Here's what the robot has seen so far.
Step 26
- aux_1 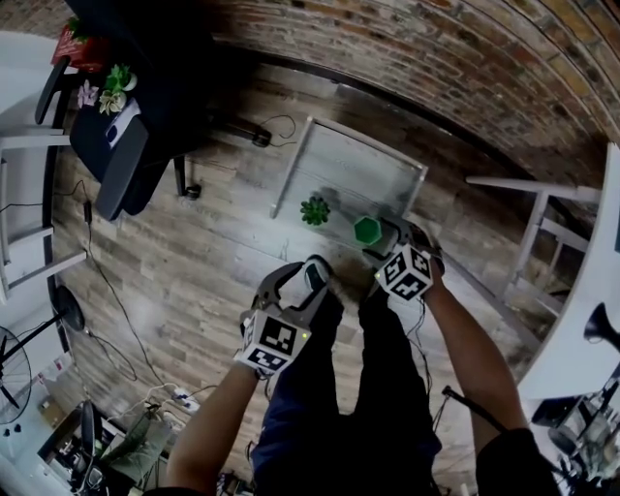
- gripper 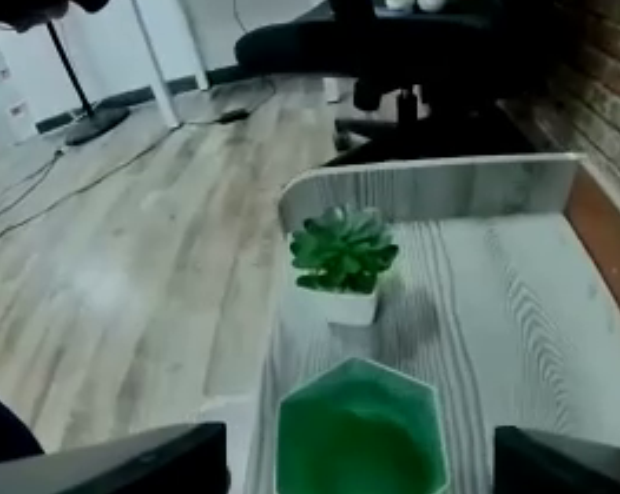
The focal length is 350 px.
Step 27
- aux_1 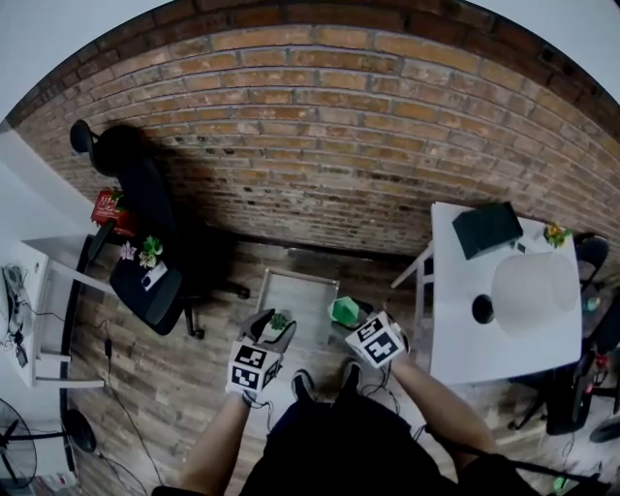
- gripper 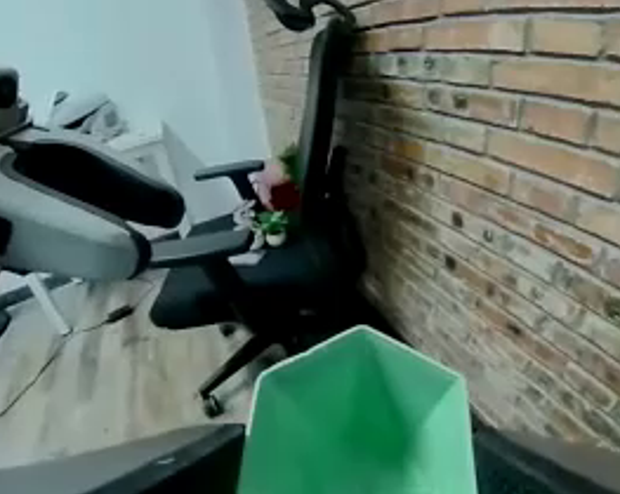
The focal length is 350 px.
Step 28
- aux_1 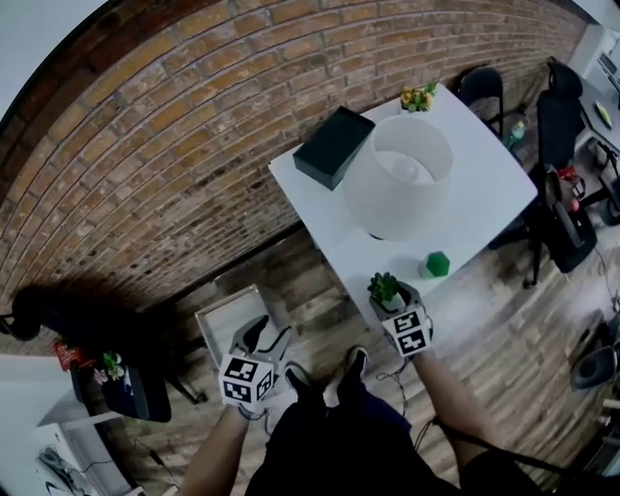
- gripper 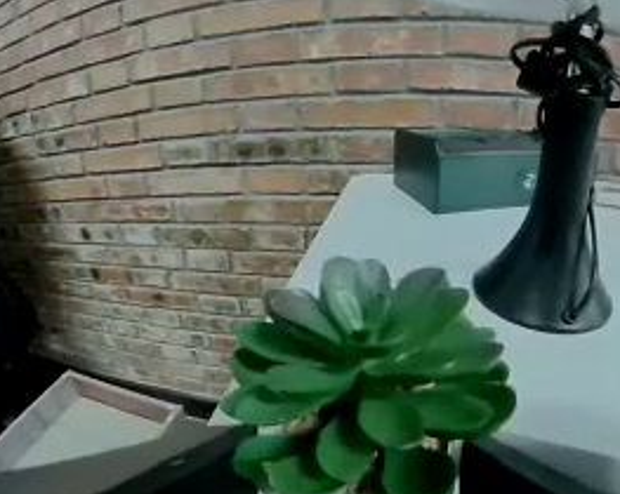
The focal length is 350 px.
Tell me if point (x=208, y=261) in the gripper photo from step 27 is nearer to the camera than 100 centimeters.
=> yes
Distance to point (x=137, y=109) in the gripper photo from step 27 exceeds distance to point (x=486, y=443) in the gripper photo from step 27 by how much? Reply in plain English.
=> The depth of point (x=137, y=109) in the gripper photo from step 27 minus the depth of point (x=486, y=443) in the gripper photo from step 27 comes out to 170.1 centimeters.
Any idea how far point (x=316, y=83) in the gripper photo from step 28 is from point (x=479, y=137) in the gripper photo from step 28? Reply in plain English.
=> A string stretched from point (x=316, y=83) in the gripper photo from step 28 to point (x=479, y=137) in the gripper photo from step 28 would measure 30.8 centimeters.
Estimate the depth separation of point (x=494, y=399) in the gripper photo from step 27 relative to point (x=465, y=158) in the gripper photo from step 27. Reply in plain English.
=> Subtracting the depth of point (x=465, y=158) in the gripper photo from step 27 from that of point (x=494, y=399) in the gripper photo from step 27 gives 13.1 centimeters.
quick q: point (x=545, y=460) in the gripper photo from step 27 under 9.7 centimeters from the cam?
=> yes
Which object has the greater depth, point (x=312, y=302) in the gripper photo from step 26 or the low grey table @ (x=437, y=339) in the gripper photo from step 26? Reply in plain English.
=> Between point (x=312, y=302) in the gripper photo from step 26 and the low grey table @ (x=437, y=339) in the gripper photo from step 26, the object deeper in the scene is point (x=312, y=302) in the gripper photo from step 26.
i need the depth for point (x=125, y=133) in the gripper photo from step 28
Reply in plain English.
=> Point (x=125, y=133) in the gripper photo from step 28 appears at a camera distance of 73.1 centimeters.
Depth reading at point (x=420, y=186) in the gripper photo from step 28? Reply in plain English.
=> Relative to the camera, point (x=420, y=186) in the gripper photo from step 28 sits at a depth of 41.2 centimeters.
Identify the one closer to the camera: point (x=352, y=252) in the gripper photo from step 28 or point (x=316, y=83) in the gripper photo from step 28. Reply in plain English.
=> The nearer to the camera, of point (x=352, y=252) in the gripper photo from step 28 and point (x=316, y=83) in the gripper photo from step 28, is point (x=352, y=252) in the gripper photo from step 28.
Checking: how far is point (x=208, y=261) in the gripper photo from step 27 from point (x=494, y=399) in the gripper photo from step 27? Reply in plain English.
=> Straight-line distance, point (x=208, y=261) in the gripper photo from step 27 to point (x=494, y=399) in the gripper photo from step 27: 73.1 centimeters.
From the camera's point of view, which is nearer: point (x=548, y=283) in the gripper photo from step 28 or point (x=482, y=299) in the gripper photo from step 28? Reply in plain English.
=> Measured from the camera, the closer of point (x=548, y=283) in the gripper photo from step 28 and point (x=482, y=299) in the gripper photo from step 28 is point (x=548, y=283) in the gripper photo from step 28.
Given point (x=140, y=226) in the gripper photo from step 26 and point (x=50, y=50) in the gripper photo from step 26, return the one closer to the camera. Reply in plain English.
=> Of point (x=140, y=226) in the gripper photo from step 26 and point (x=50, y=50) in the gripper photo from step 26, the lower depth value goes to point (x=140, y=226) in the gripper photo from step 26.
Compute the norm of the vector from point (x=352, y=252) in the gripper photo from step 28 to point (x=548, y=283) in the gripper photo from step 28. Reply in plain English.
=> The real-world distance between point (x=352, y=252) in the gripper photo from step 28 and point (x=548, y=283) in the gripper photo from step 28 is approximately 16.7 centimeters.
